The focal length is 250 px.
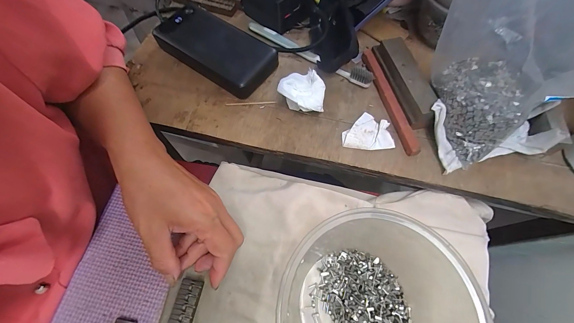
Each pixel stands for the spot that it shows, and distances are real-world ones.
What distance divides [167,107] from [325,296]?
0.270m

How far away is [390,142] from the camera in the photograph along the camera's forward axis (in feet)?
0.871

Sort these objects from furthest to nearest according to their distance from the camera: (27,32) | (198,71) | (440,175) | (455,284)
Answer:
(198,71) > (440,175) > (455,284) > (27,32)

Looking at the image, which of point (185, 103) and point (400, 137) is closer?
point (400, 137)

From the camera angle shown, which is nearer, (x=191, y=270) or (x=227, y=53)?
(x=191, y=270)

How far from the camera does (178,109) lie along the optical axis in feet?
0.971

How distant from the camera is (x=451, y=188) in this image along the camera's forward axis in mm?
250

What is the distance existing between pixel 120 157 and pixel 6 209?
7.7 centimetres

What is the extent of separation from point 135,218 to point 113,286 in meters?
0.094

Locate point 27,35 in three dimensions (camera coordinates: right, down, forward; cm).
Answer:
(-17.4, -8.5, 16.8)

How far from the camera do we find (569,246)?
0.955 ft

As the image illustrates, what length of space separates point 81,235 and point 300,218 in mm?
217

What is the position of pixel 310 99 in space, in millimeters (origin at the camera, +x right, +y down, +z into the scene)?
(26, -68, 271)

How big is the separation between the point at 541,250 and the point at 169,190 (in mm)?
456

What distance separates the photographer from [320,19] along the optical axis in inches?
13.08

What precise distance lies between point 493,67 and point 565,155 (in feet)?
0.374

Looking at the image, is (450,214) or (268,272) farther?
(450,214)

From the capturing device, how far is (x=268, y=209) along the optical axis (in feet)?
0.857

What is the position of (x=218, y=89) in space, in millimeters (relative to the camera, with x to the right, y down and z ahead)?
(-85, -88, 307)

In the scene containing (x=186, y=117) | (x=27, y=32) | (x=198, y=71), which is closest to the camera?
(x=27, y=32)

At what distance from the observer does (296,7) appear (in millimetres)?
333

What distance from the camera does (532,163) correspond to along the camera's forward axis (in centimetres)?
26.0

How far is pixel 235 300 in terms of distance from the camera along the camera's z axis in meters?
0.229
